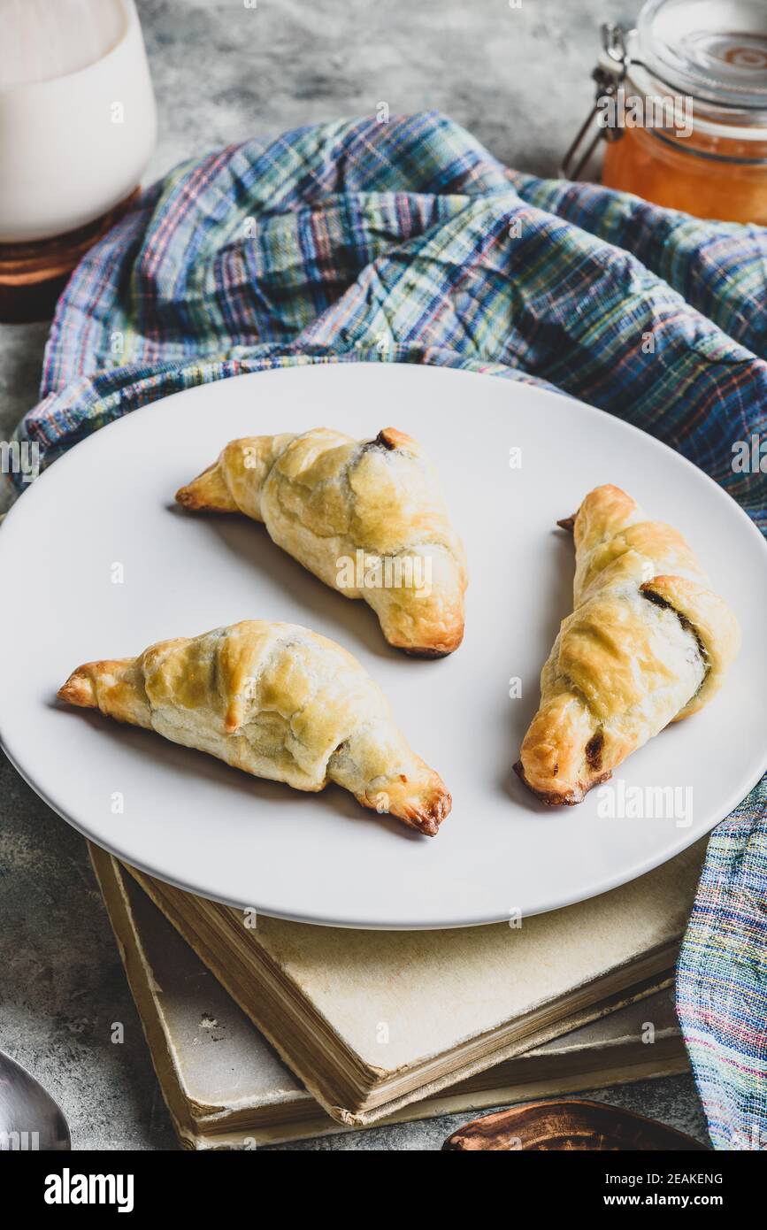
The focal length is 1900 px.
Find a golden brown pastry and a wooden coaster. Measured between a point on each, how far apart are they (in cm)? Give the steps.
Golden brown pastry: at (273, 712), depth ≈ 61.7 cm
Wooden coaster: at (571, 1129), depth ≈ 58.3 cm
Offset in the image plane ≈ 15.7 cm
Depth offset = 61.7 − 58.3 = 3.4 cm
Total distance = √(offset in the image plane² + depth offset²) = √(15.7² + 3.4²) = 16.1 cm
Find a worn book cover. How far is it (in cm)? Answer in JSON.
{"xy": [407, 977], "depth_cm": 60.7}
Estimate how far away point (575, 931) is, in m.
0.627
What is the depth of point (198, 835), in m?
0.611
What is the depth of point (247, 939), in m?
0.615
